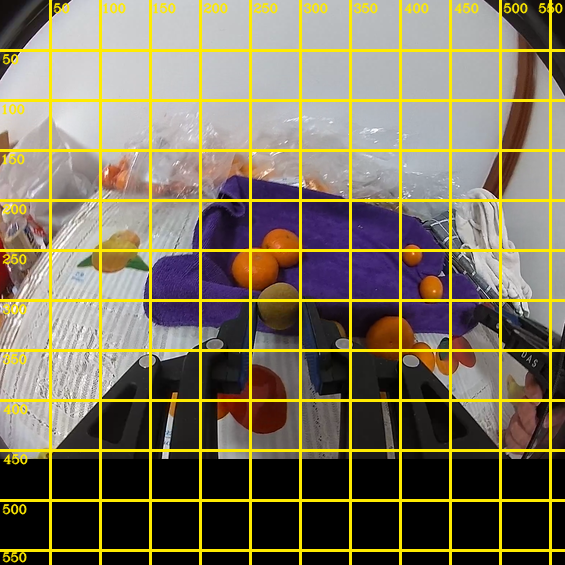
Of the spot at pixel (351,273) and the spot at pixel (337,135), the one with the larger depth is the spot at pixel (337,135).
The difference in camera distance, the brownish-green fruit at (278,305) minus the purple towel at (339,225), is -22cm.
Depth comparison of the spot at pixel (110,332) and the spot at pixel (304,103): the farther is the spot at pixel (304,103).
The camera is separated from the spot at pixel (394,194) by 35cm.
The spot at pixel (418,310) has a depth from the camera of 17cm.
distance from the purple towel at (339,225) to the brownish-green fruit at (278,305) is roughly 24cm
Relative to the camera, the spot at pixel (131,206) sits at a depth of 25cm.
